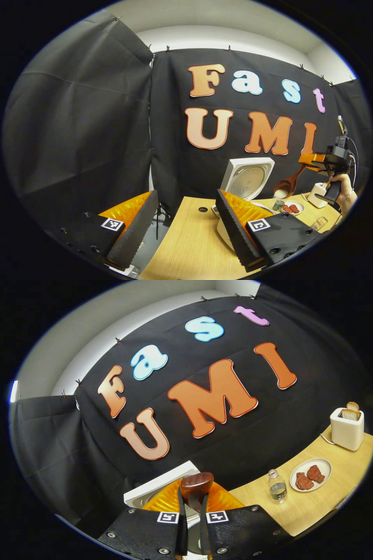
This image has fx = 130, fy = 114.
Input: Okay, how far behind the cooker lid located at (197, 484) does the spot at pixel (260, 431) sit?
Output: 45 centimetres.
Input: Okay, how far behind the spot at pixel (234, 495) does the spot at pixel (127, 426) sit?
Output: 21 centimetres.
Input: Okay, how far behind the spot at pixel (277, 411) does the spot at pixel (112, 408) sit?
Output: 20 centimetres.
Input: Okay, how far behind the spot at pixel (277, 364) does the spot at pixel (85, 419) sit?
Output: 30 centimetres.
